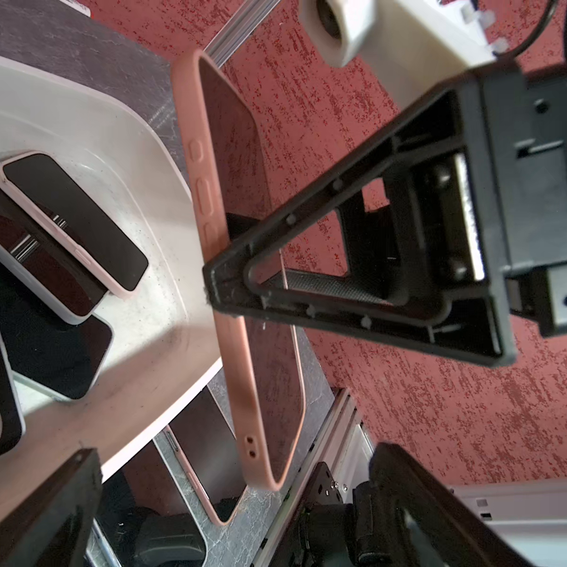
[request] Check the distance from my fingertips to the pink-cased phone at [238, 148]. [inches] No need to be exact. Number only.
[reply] 4
